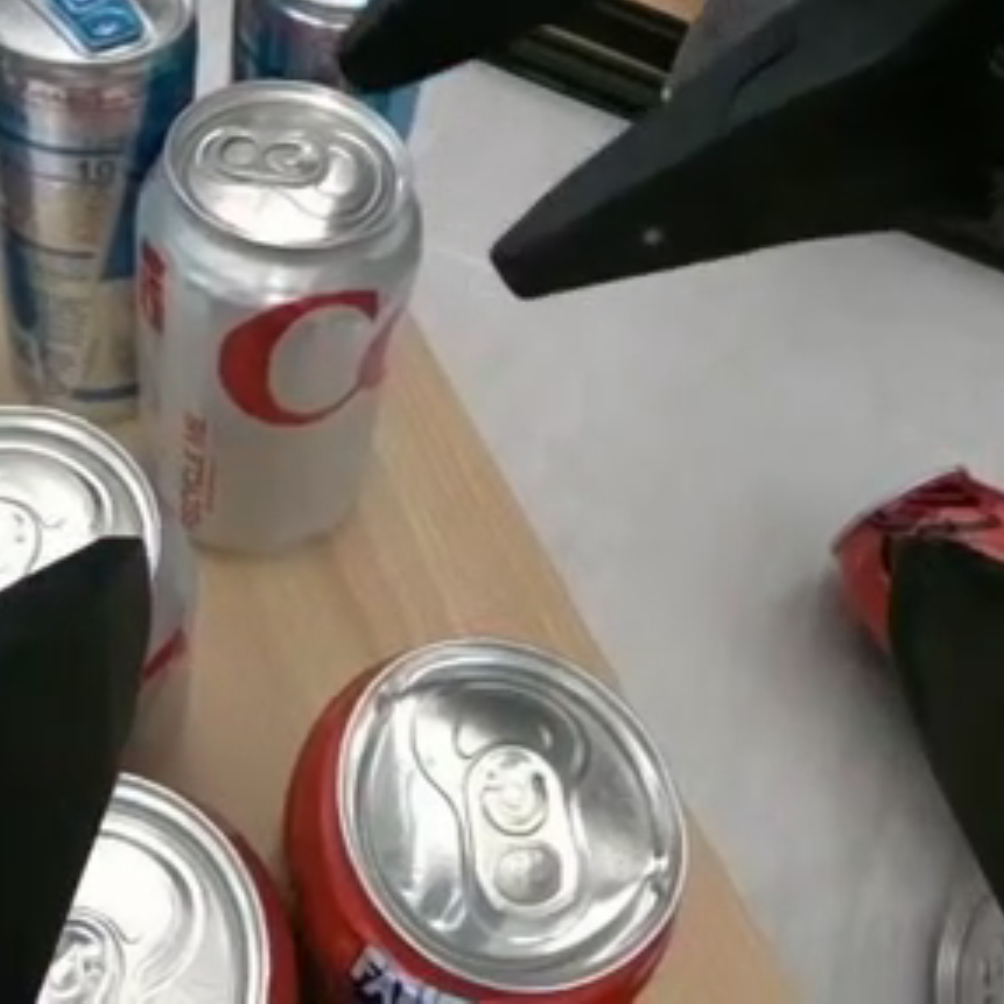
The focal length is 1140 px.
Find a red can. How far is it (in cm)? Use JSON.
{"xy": [949, 508], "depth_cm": 35.7}
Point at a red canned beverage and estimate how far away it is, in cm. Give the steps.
Location: (484, 809)
Edges: (285, 822), (683, 822)
Span in pixels = 683 − 285 = 398 px
Actual span ≈ 6.2 cm
Distance from the camera = focal length × actual span ÷ span in pixels = 1140 × 6.2 ÷ 398 = 17.8 cm
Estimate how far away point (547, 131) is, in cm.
53.4
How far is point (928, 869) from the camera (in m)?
0.350
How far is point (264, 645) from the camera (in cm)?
30.9
